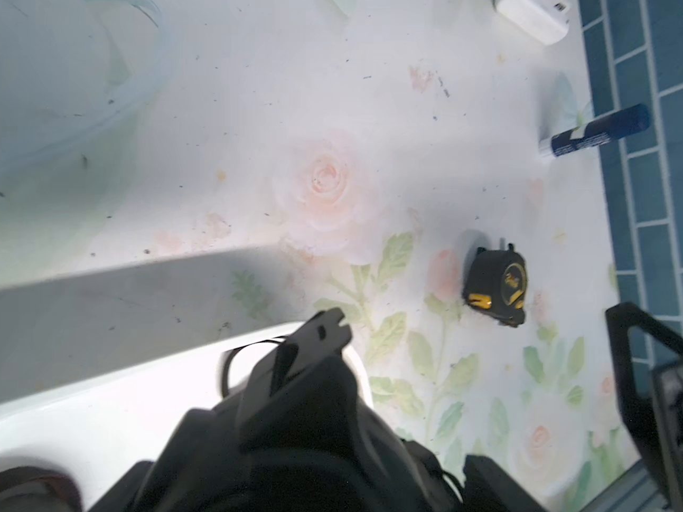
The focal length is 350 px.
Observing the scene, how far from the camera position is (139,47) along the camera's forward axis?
0.228 m

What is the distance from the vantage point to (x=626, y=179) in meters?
0.539

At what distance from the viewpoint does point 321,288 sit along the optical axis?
0.288 meters

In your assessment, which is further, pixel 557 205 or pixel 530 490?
pixel 557 205

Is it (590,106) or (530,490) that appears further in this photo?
(590,106)

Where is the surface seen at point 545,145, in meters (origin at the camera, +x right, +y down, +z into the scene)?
(0.243, -0.124, 0.456)

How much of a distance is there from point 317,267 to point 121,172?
0.152m

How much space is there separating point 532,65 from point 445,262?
272 millimetres

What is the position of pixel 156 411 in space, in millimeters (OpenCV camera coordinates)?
(-121, 95, 219)

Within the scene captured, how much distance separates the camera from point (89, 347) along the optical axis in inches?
7.98

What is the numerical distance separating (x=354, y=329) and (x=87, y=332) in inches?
7.59

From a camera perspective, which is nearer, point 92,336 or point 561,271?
point 92,336

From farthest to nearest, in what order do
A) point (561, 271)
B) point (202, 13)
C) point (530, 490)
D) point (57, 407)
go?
point (561, 271) > point (530, 490) > point (202, 13) > point (57, 407)

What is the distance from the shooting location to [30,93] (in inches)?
7.69

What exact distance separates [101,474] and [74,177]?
170 mm

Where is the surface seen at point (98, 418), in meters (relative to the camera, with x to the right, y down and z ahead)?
(-0.148, 0.092, 0.201)

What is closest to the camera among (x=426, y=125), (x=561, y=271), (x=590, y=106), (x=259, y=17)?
(x=259, y=17)

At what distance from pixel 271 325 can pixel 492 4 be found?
0.415 m

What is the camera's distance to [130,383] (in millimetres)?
212

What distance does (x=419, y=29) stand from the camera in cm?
36.1

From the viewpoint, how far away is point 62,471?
19.0 cm

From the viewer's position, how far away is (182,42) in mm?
242

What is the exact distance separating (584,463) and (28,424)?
1.886 ft
